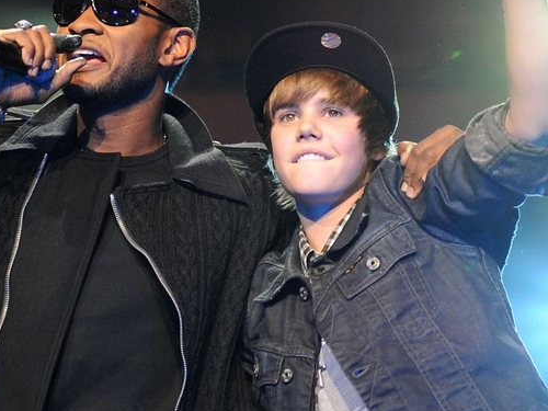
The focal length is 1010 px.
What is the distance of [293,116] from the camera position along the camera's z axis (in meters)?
2.35

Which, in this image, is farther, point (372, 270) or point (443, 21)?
point (443, 21)

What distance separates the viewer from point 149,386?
228cm

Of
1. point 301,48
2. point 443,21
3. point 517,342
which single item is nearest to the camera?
point 517,342

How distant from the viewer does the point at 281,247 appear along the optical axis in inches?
101

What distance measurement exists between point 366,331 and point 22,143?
997 mm

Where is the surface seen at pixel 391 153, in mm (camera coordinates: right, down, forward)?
(273, -118, 2347)

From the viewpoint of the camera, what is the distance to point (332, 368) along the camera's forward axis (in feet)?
7.10

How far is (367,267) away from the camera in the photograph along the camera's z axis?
2126 mm

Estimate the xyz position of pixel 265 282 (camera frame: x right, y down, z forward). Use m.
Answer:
(-0.02, 0.18, 2.39)

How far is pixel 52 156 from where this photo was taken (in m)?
2.55

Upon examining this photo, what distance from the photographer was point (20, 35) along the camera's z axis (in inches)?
86.9

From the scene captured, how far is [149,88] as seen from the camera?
2723 millimetres

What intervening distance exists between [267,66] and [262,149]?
40cm

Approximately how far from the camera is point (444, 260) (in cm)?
209

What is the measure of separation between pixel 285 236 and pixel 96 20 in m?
0.74

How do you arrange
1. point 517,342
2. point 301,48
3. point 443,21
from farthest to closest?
point 443,21 → point 301,48 → point 517,342

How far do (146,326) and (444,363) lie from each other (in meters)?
0.72

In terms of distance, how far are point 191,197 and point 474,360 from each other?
879mm

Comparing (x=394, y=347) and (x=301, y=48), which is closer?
(x=394, y=347)

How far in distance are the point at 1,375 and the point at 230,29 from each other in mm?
4309

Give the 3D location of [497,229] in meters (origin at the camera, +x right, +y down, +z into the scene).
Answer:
(0.48, 0.05, 2.17)
